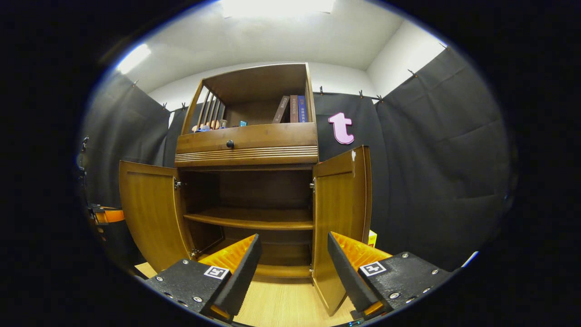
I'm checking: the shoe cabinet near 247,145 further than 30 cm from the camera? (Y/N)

Y

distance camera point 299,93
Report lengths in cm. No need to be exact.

83

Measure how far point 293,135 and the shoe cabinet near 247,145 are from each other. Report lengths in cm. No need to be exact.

15

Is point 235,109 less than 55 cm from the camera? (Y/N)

N

